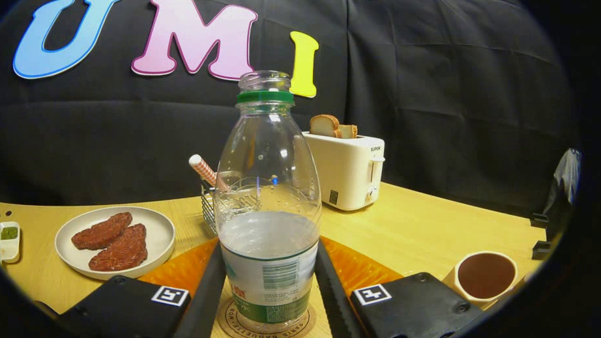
How far is the orange mat at (367, 269) from me, looking through this camera? In cm, please. No need to be exact. Leave out the unit.
Answer: 10
how far away is the pale plate at (158, 229) from the camera in this shot
In cm, please. No need to be exact. Leave out the unit.
Answer: 27
Looking at this photo, what's the depth of pixel (399, 219)? In cm, please. No need to be exact. Leave out the unit.
Answer: 41
How far apart are the bottle at (268, 196) and the white toaster at (347, 170) in real space, point to point? In cm, please. No need to be exact. Leave out the unit.
Answer: 33
Camera-to-bottle at (268, 196) range? In cm, please. No need to be exact. Leave out the unit.
Answer: 10
Does the striped straw at (204, 169) lie farther from the camera than the white toaster at (347, 170)?
Answer: No.
What distance separates pixel (409, 211) from the camera? In cm, please. No need to be exact. Leave out the unit.
Answer: 44
